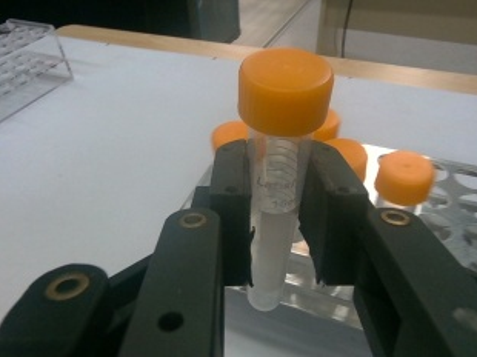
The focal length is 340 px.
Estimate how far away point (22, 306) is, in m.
0.05
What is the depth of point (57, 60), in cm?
44.6
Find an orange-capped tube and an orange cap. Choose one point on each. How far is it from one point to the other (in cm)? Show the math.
Orange-capped tube: pixel (290, 82), depth ≈ 6.7 cm
Orange cap: pixel (405, 173), depth ≈ 12.2 cm
Difference across the image ≈ 5.2 cm
Depth difference = 12.2 - 6.7 = 5.5 cm
Total distance = √(difference across the image² + depth difference²) = √(5.2² + 5.5²) = 7.6 cm
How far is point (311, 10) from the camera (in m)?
2.74
